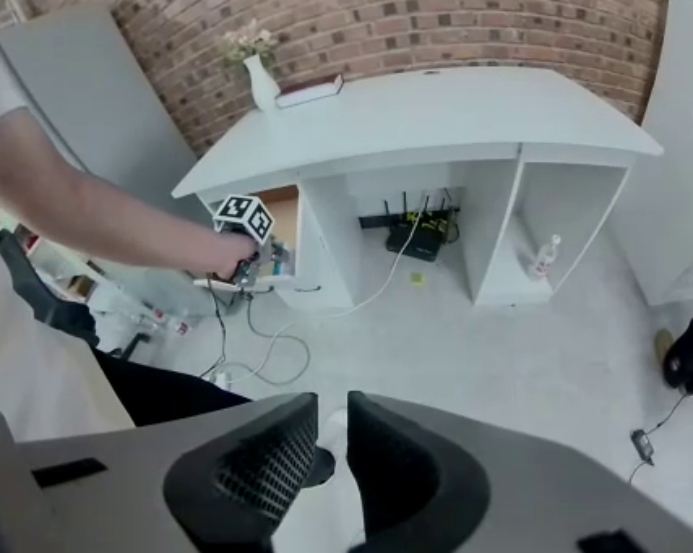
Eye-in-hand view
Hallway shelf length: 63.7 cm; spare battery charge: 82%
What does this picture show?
A camera above a dark two-fingered gripper looks down at a white desk against a brick wall, while a person at the left holds a device with black-and-white markers near an open drawer.
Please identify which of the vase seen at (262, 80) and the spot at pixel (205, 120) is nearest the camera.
The vase seen at (262, 80) is nearer the lens.
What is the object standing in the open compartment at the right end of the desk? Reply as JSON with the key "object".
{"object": "bottle"}
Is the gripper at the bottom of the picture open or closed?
Slightly open
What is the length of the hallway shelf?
The hallway shelf is 63.7 cm long.
